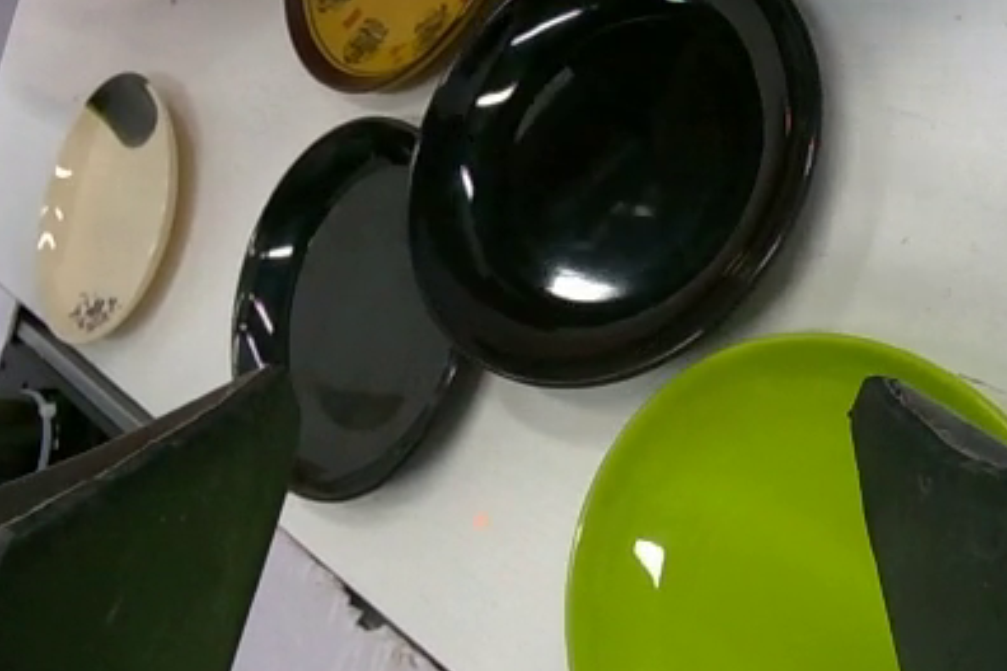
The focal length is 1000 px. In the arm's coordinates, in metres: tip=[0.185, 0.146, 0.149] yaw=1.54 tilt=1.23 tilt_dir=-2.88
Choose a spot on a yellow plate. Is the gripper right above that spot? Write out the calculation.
Yellow plate: pixel (375, 19)
Where the gripper would land: (930, 449)
Offset right in the image ≈ -0.231 m
Offset up in the image ≈ 0.193 m
Image right, in the arm's axes = (cos(yaw), sin(yaw)) = (cos(1.54), sin(1.54)) = (0.031, 1.000)
Image up, in the arm's axes = (-sin(yaw), cos(yaw)) = (-1.000, 0.031)
Move = offset right × image right + offset up × image up = -0.231 × (0.031, 1.000) + 0.193 × (-1.000, 0.031) = (-0.200, -0.225) m
New position = tip + move = (0.185, 0.146) + (-0.200, -0.225) = (-0.015, -0.079) m
Distance to move = √((-0.200)² + (-0.225)²) = 0.301 m
Lined up (within 0.02 m)? 0.301 ≥ 0.02, so no
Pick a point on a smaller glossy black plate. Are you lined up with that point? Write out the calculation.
Smaller glossy black plate: pixel (329, 306)
Where the gripper would land: (930, 449)
Offset right in the image ≈ -0.246 m
Offset up in the image ≈ 0.067 m
Image right, in the arm's axes = (cos(yaw), sin(yaw)) = (cos(1.54), sin(1.54)) = (0.031, 1.000)
Image up, in the arm's axes = (-sin(yaw), cos(yaw)) = (-1.000, 0.031)
Move = offset right × image right + offset up × image up = -0.246 × (0.031, 1.000) + 0.067 × (-1.000, 0.031) = (-0.075, -0.244) m
New position = tip + move = (0.185, 0.146) + (-0.075, -0.244) = (0.110, -0.098) m
Distance to move = √((-0.075)² + (-0.244)²) = 0.255 m
Lined up (within 0.02 m)? 0.255 ≥ 0.02, so no
